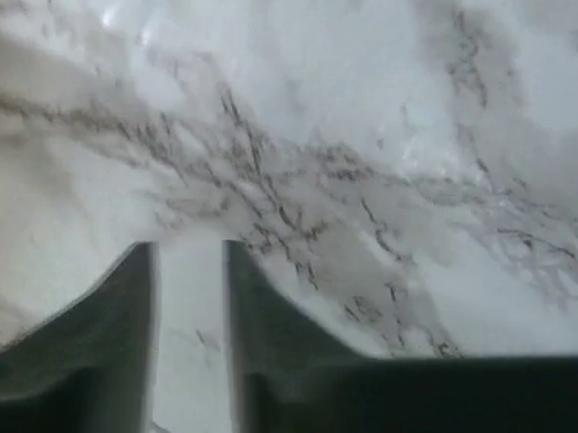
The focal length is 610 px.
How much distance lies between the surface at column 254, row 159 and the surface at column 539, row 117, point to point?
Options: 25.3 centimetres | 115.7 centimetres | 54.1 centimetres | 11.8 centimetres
11.8 centimetres
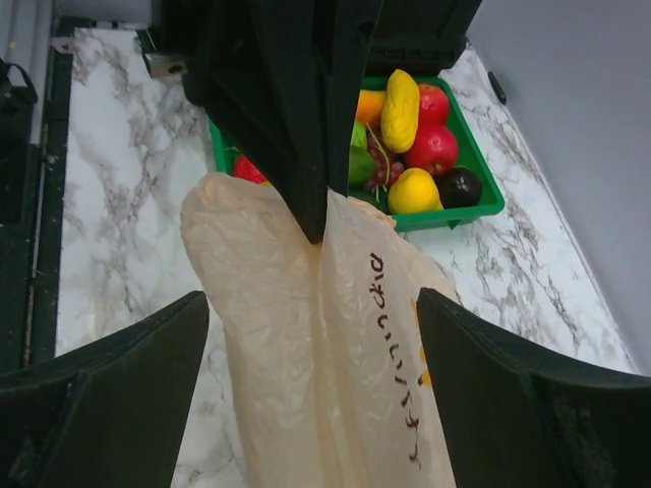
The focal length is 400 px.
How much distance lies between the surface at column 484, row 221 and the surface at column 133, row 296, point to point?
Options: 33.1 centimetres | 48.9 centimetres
48.9 centimetres
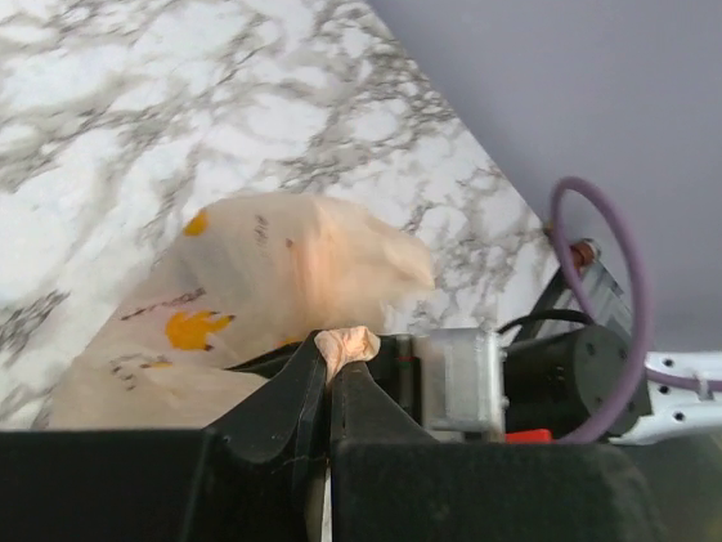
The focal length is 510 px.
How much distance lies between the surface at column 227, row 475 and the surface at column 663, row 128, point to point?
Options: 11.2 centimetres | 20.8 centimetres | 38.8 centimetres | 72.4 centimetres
72.4 centimetres
